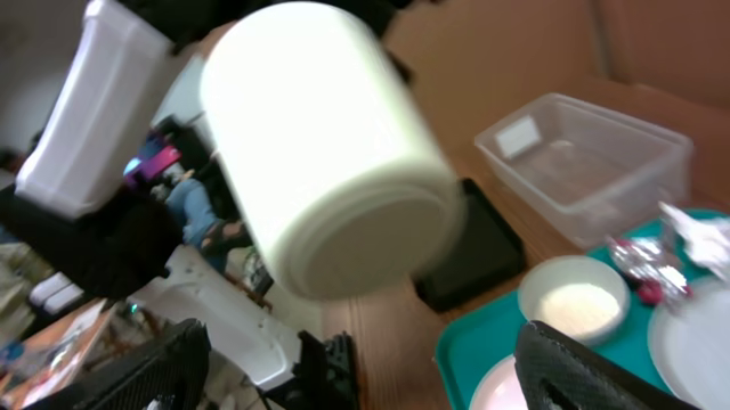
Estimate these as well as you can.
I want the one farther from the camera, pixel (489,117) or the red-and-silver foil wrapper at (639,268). Pixel (489,117).
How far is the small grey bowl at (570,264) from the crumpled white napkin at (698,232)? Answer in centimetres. Approx. 14.3 cm.
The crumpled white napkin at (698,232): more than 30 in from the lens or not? Nope.
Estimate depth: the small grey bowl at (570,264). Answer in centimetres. Approx. 49.2 cm.
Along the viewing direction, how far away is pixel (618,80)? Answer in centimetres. Approx. 86.4 cm.
